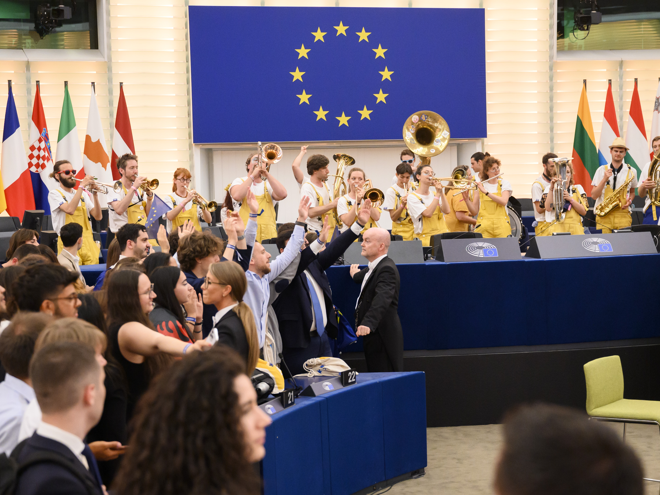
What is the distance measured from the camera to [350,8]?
1251 cm

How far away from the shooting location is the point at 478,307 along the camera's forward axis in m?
6.13

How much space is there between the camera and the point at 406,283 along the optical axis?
602cm

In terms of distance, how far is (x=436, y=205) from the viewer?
7812 millimetres

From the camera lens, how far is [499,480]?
3.95ft

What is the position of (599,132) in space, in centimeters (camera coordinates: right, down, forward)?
(529, -227, 1397)

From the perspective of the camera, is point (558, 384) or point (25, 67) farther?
point (25, 67)

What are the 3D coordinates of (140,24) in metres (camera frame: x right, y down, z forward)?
(-3.37, -3.97, 12.50)

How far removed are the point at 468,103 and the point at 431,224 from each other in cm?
547

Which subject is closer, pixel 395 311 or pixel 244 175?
pixel 395 311

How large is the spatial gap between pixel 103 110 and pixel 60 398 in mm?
11610

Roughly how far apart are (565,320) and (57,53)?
10031 millimetres

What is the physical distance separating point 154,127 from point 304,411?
979 centimetres

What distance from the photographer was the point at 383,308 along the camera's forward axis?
17.2 ft

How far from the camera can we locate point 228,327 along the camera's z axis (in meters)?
3.17

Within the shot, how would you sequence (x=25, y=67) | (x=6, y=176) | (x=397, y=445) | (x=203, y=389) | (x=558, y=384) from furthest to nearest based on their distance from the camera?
(x=25, y=67) → (x=6, y=176) → (x=558, y=384) → (x=397, y=445) → (x=203, y=389)

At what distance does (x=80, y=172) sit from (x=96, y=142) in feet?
1.82

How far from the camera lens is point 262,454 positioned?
1.46 m

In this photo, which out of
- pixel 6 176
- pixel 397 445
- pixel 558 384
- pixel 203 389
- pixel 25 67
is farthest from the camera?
pixel 25 67

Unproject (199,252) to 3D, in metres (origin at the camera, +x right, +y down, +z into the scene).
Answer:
(-0.77, 0.03, 4.18)

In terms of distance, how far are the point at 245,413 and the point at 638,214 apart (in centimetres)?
1005

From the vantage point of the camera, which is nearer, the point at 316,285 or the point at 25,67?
the point at 316,285

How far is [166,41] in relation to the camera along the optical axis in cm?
1260
